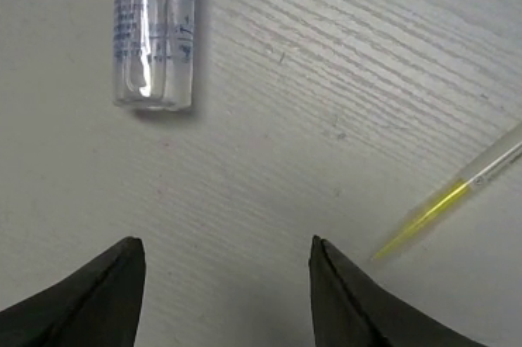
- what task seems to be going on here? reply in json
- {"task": "handling small lab-style items on a table, exact step unclear"}
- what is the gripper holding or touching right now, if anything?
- nothing, it's empty
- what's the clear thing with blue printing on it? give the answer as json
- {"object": "clear vial or tube"}
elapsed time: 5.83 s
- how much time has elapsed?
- 5.83 seconds have elapsed.
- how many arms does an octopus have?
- eight arms
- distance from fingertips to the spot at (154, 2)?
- 11.2cm
